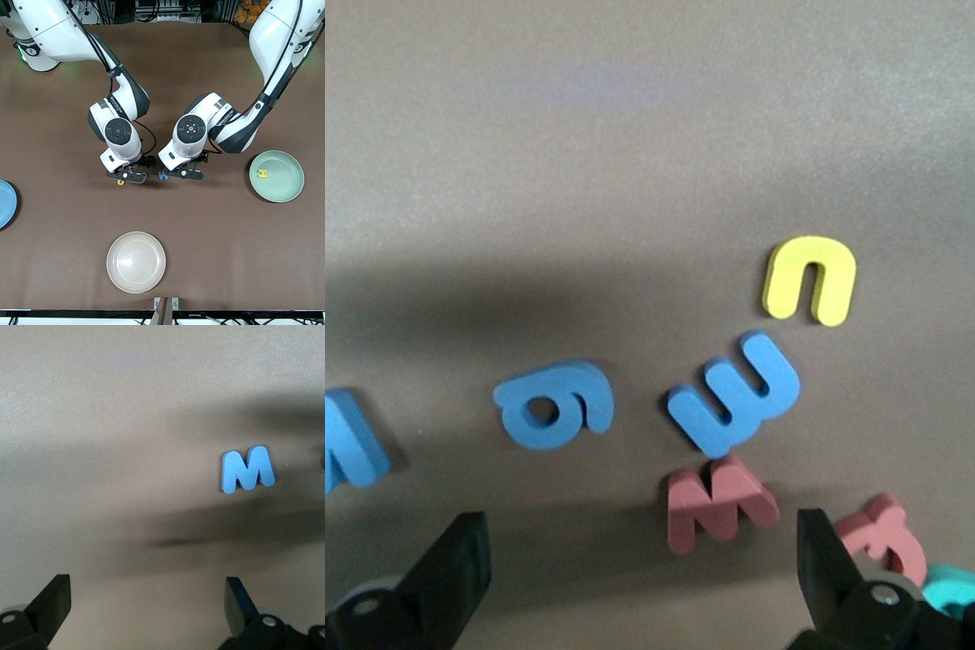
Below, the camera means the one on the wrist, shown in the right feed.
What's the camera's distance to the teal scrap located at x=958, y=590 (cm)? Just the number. 15.9
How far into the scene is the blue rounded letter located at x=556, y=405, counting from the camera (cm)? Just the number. 16.2
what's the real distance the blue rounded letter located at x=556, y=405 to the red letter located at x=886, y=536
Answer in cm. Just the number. 11.0
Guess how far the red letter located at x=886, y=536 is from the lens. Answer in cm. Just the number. 15.8
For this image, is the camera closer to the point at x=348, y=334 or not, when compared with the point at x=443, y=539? No
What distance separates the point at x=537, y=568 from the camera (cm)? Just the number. 17.6
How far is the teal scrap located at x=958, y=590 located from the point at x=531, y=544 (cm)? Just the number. 13.8
